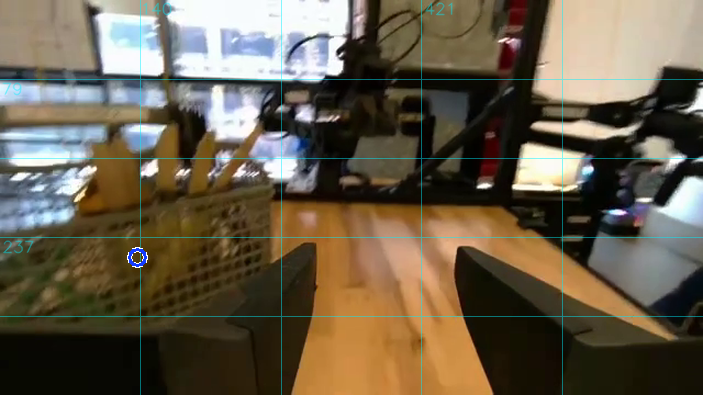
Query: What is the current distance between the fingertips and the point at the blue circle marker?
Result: 268 millimeters
